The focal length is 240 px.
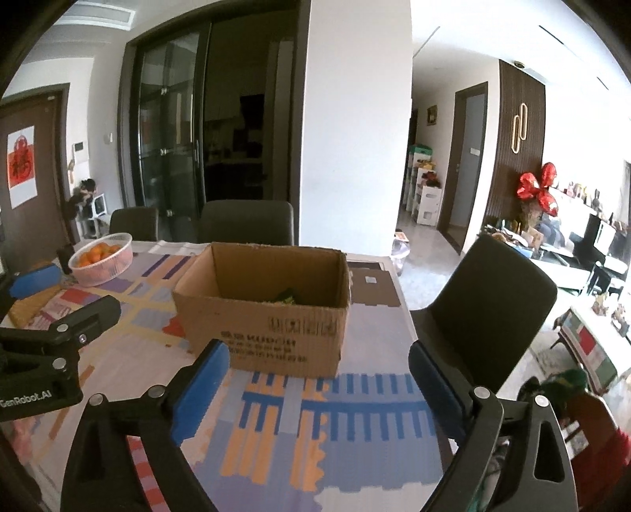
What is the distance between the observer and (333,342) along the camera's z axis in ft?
0.95

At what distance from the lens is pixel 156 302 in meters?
0.47

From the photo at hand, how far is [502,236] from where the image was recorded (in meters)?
1.74

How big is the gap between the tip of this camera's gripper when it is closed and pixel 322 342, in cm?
17.2

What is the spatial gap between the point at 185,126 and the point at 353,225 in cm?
136.9

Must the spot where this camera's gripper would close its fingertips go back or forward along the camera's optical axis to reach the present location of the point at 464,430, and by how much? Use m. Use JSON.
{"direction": "back", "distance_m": 0.073}

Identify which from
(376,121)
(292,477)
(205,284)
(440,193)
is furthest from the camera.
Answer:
(440,193)

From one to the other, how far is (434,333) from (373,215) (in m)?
0.86

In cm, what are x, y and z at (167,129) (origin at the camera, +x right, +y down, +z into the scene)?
(-112.2, -104.5, 130.6)

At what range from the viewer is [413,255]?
2.43 m

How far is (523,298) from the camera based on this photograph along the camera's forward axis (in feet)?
1.51

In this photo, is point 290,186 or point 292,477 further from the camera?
point 290,186

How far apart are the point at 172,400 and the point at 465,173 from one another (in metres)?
3.65

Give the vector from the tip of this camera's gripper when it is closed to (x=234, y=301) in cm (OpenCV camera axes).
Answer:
(-9.8, -0.2, 13.7)

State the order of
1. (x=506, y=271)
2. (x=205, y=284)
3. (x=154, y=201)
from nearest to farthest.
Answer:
(x=205, y=284)
(x=506, y=271)
(x=154, y=201)

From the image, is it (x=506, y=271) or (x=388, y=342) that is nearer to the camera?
(x=388, y=342)

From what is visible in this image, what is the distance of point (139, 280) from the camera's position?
53.3 cm

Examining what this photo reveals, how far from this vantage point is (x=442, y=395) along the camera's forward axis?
0.239ft

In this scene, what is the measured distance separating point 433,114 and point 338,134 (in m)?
3.22

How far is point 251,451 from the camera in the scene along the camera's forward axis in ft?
0.77

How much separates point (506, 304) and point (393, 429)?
1.598ft

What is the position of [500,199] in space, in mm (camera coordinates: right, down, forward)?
(1799, -719, 1847)

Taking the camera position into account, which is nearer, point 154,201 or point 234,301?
point 234,301

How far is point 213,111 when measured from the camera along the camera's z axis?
131.7 cm

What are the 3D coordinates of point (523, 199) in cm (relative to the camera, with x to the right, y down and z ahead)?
(204.3, -71.7, 171.7)

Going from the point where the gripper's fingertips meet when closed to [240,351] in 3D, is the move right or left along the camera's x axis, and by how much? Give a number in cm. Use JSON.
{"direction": "left", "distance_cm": 11.1}

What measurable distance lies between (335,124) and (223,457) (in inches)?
55.49
